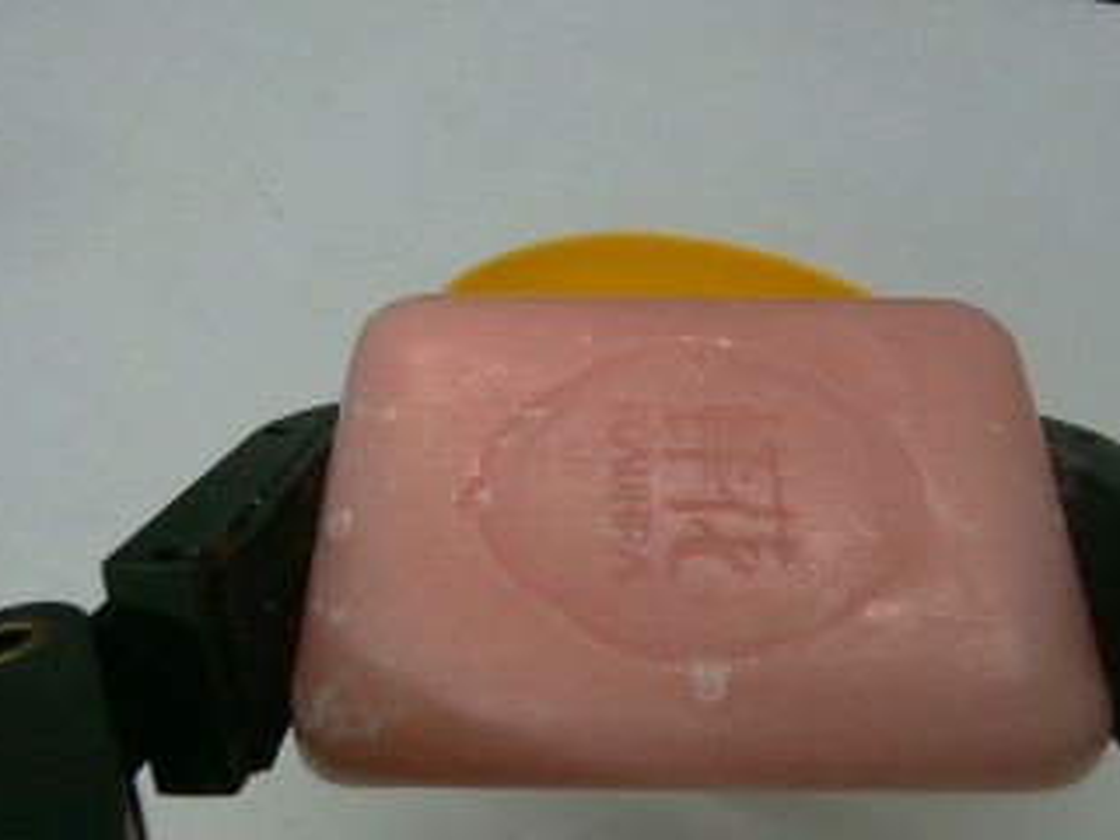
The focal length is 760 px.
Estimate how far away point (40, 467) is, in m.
0.229
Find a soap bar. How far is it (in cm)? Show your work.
Pixel: (705, 540)
Edge pixels: (321, 539), (1070, 545)
Size in pixels = √((1070 − 321)² + (545 − 539)²) = 749 px
True size ≈ 7.4 cm
Depth = focal length × true size / size in pixels = 760 × 7.4 / 749 = 7.5 cm
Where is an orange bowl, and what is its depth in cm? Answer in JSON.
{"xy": [652, 267], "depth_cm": 16.9}
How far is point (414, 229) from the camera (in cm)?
25.6
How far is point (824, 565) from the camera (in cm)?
7.0
